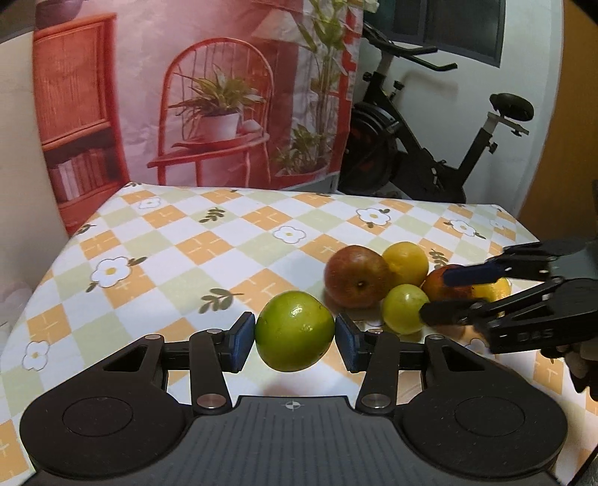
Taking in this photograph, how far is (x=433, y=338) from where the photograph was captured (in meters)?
0.09

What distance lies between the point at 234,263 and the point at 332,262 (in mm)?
121

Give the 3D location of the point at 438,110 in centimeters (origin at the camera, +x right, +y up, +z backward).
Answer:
(77.8, 76.2, -121.0)

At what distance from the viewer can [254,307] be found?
0.887 ft

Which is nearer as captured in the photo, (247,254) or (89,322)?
(89,322)

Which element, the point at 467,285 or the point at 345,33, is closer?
the point at 467,285

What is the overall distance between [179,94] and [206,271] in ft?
1.95

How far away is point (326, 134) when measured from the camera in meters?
1.17

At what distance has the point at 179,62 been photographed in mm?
572

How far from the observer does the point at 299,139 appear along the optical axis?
1074 mm

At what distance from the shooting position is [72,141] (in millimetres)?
467

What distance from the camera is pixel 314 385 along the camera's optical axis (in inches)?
8.19

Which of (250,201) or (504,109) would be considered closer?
(250,201)

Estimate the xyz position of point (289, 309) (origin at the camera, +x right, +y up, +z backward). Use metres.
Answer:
(-0.002, -0.029, -0.143)

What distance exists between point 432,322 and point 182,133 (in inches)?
30.51

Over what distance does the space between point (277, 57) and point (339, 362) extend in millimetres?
945

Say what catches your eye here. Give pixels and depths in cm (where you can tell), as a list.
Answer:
- black exercise bike (419, 150)
- yellow-orange round citrus (406, 264): 27.3 cm
- red apple (439, 282)
- smaller yellow-green round fruit (406, 312): 23.5 cm
- brownish-red apple (355, 277): 25.0 cm
- yellow lemon (493, 290): 24.2 cm

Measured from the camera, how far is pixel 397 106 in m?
1.36
